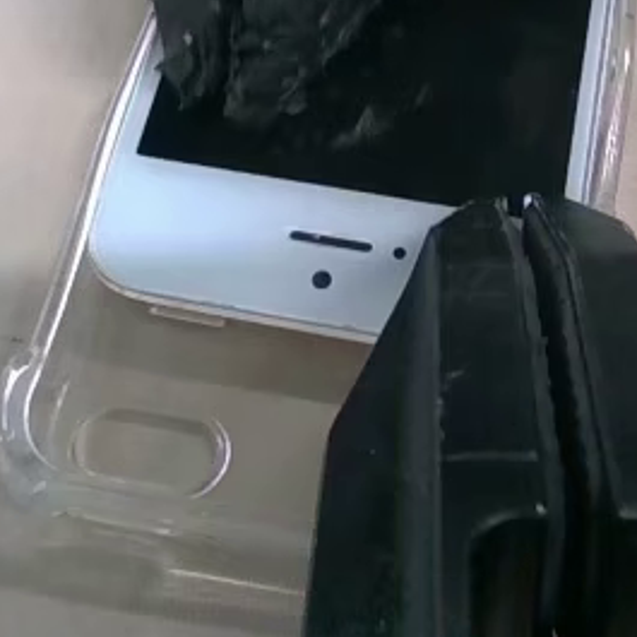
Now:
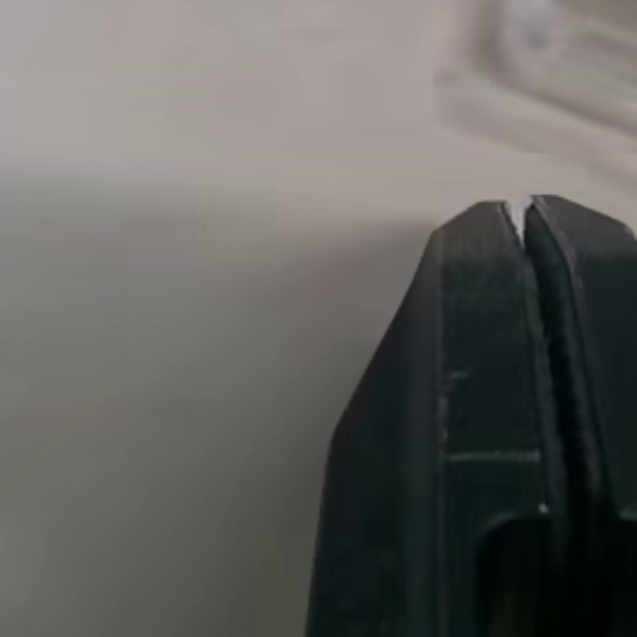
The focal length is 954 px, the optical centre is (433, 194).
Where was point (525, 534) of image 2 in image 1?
on the gripper
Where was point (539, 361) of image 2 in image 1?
on the gripper
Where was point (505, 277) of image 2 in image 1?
on the gripper
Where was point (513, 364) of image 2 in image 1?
on the gripper
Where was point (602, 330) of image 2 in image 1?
on the gripper
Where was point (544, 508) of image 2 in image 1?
on the gripper
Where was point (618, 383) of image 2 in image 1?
on the gripper
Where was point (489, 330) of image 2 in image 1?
on the gripper
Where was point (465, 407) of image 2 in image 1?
on the gripper
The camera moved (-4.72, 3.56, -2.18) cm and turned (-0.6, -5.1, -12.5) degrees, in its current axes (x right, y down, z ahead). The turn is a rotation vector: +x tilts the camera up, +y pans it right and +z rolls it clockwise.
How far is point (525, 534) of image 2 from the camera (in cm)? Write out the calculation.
Same point in image 1: it moves with the camera, so can't triangulate
Depth ≈ 5.7 cm
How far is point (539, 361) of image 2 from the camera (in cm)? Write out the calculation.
Same point in image 1: it moves with the camera, so can't triangulate
Depth ≈ 6.8 cm
